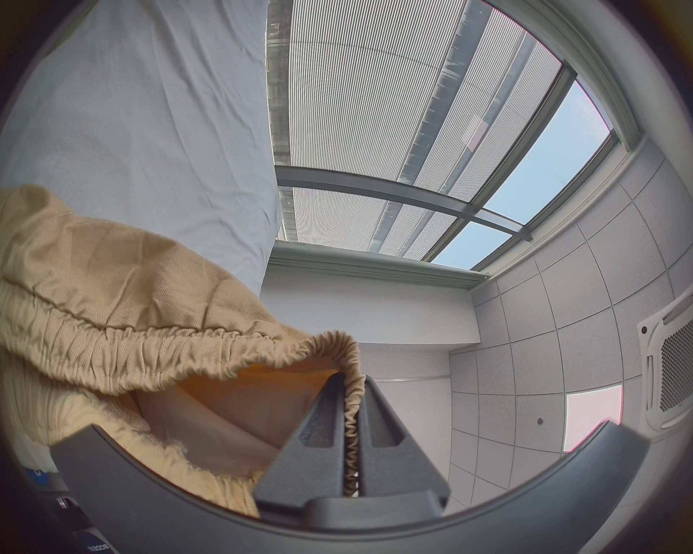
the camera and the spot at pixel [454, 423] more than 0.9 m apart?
Yep

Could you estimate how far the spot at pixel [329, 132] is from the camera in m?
1.02 m

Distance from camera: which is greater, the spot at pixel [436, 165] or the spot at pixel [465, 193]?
The spot at pixel [465, 193]

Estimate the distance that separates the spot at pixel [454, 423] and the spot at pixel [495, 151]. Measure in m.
3.58 m

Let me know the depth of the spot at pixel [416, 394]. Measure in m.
2.47 m

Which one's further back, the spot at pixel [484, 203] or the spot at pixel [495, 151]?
The spot at pixel [484, 203]

